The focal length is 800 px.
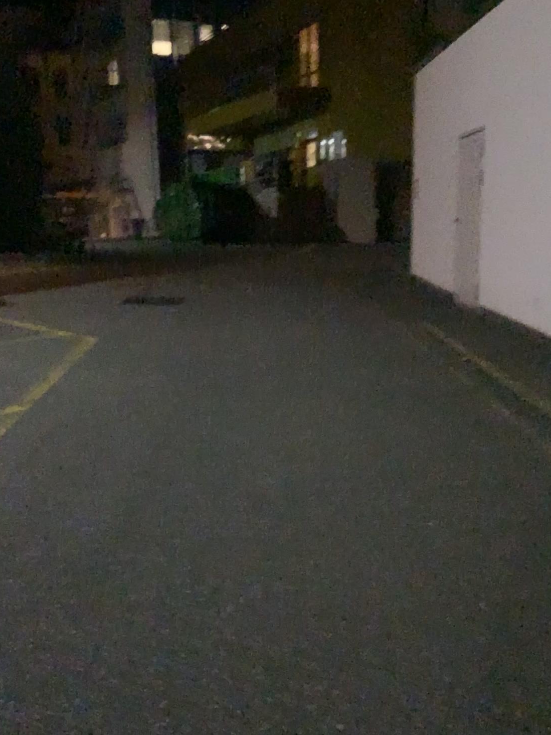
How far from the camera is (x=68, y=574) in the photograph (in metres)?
3.07

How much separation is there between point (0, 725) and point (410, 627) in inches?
52.3

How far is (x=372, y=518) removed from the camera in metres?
3.65

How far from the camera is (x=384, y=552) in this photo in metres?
3.31

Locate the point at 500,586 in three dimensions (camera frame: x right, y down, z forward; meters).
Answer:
(0.85, 0.83, 3.03)

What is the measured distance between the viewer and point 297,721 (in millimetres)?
2220

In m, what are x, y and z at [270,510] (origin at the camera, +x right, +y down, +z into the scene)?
(-0.02, 0.67, 3.72)

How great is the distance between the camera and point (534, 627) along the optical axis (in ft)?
8.99

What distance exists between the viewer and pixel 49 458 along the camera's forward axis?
4.41 meters

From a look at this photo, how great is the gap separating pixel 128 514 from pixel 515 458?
7.11 ft

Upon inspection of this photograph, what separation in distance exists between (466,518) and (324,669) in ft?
4.60

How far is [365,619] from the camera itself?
2.77 m

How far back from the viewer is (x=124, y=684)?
2.39 metres

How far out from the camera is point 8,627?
2699 millimetres

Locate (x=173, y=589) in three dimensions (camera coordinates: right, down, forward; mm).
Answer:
(-377, 824, 2966)
